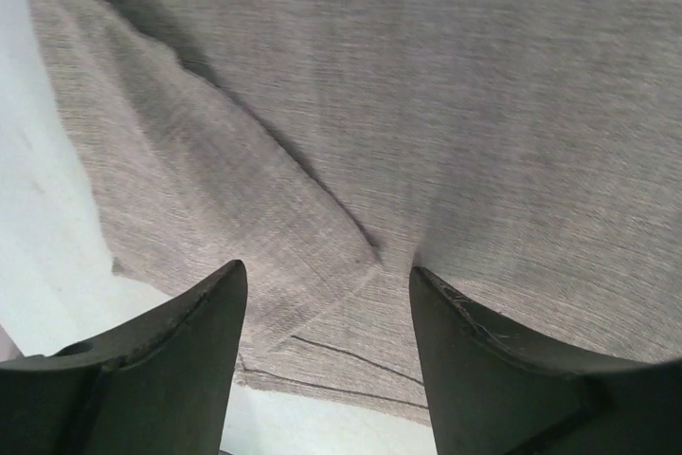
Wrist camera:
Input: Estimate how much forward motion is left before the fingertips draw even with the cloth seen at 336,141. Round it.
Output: 3 centimetres
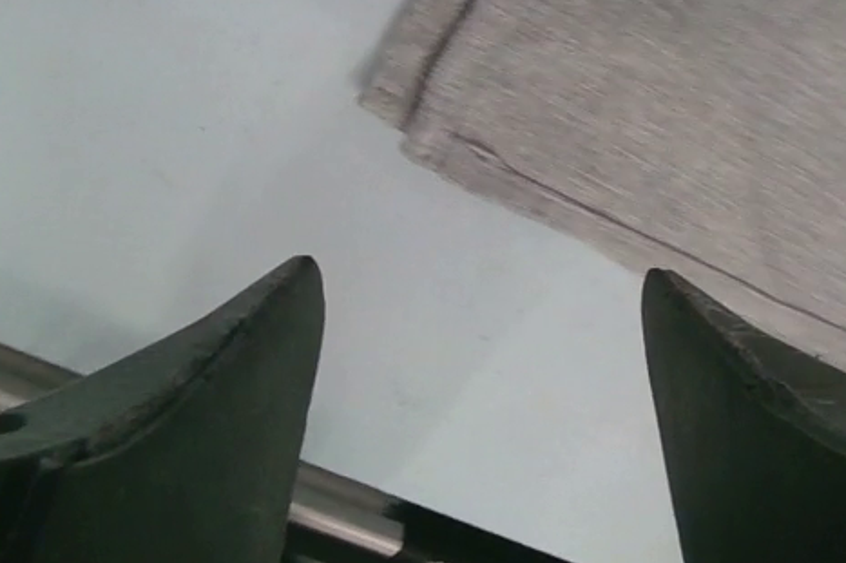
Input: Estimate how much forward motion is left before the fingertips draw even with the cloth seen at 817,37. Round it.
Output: 6 centimetres
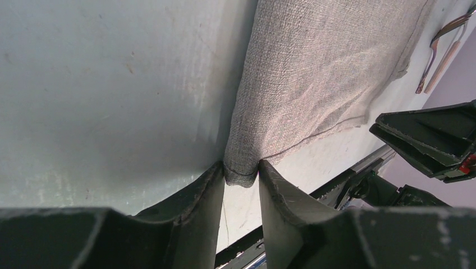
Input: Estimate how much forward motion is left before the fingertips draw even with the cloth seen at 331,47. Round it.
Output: 7 centimetres
